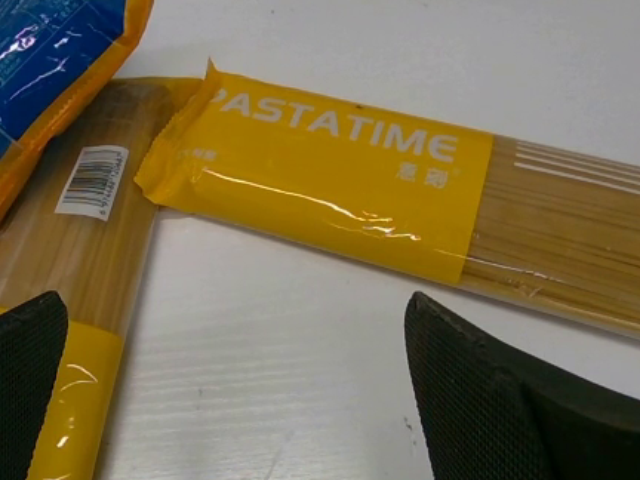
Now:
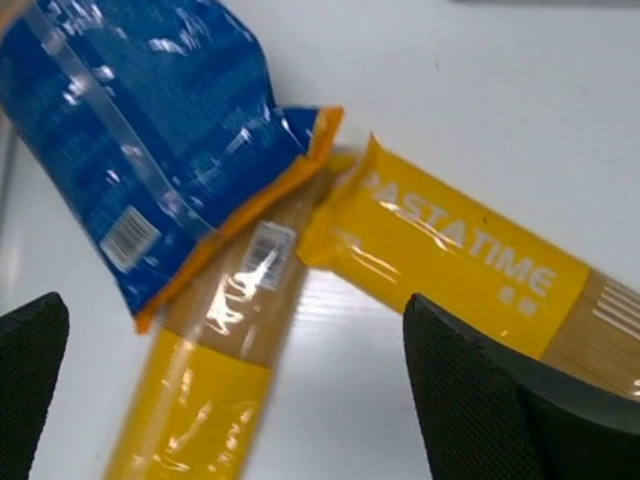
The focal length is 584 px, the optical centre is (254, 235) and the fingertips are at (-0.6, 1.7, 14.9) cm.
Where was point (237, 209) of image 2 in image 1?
[43, 113]
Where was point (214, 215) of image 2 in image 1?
[11, 120]
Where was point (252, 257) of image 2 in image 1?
[73, 185]
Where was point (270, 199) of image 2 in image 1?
[83, 93]
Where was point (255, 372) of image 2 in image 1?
[98, 338]
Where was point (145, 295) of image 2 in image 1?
out of view
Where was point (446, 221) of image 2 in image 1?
[313, 114]
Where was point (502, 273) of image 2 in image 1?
[395, 149]
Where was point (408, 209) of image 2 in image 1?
[266, 112]
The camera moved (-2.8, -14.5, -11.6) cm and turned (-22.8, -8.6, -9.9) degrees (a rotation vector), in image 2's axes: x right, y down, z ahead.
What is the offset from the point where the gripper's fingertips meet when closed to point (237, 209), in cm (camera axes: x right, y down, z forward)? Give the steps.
Match in image 1: (43, 113)
Lens distortion: small
Without the rotation = (43, 113) rotated by (22.8, 8.6, 9.9) degrees = (157, -190)
Disparity in y = -190 - 209 = -399 px
Pixels from centre = -190 - 235 = -425 px
Depth = (focal length * move down - pixels from centre * move ahead) / disparity = (584 * (-14.5) - (-425) * (-11.6)) / (-399) = (-8468 - 4930) / (-399) = -13398 / (-399) = 33.6 cm
Right of the camera = (x - centre x) * depth / focal length = (237 - 254) * 33.6 / 584 = -1.0 cm
Down from the camera = (y - centre y) * depth / focal length = (209 - 235) * 33.6 / 584 = -1.5 cm
From the fingertips = (right, down, depth) - fingertips = (-1.0, -1.5, 33.6) - (-0.6, 1.7, 14.9) = (-0.4, -3.2, 18.7) cm
Between the fingers? no
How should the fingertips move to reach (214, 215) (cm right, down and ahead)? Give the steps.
Match in image 1: (11, 120)
Lens distortion: small
Without the rotation = (11, 120) rotated by (22.8, 8.6, 9.9) degrees = (121, -185)
Disparity in y = -185 - 215 = -400 px
Pixels from centre = -185 - 235 = -420 px
Depth = (focal length * move down - pixels from centre * move ahead) / disparity = (584 * (-14.5) - (-420) * (-11.6)) / (-400) = (-8468 - 4872) / (-400) = -13340 / (-400) = 33.4 cm
Right of the camera = (x - centre x) * depth / focal length = (214 - 254) * 33.4 / 584 = -2.3 cm
Down from the camera = (y - centre y) * depth / focal length = (215 - 235) * 33.4 / 584 = -1.1 cm
From the fingertips = (right, down, depth) - fingertips = (-2.3, -1.1, 33.4) - (-0.6, 1.7, 14.9) = (-1.7, -2.8, 18.5) cm
Between the fingers? no
